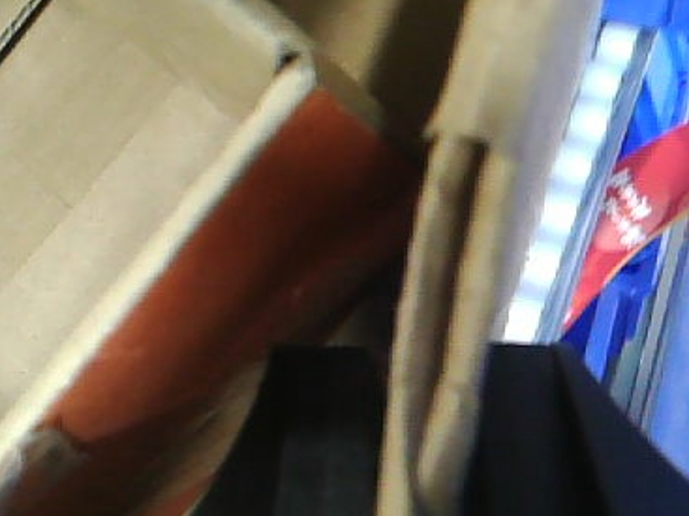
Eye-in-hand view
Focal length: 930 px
depth to the spot at pixel [348, 389]: 11 centimeters
depth to the spot at pixel [250, 66]: 16 centimeters
depth to the spot at pixel [475, 62]: 8 centimeters
depth to the spot at pixel [143, 126]: 30 centimeters
